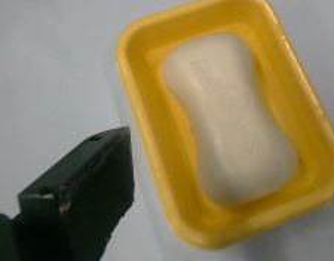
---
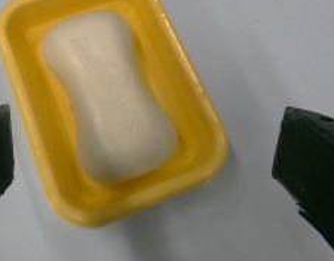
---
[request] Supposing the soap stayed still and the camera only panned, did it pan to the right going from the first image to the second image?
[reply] Yes.
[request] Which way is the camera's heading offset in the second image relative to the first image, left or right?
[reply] Right.
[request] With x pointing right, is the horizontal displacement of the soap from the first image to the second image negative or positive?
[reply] Negative.
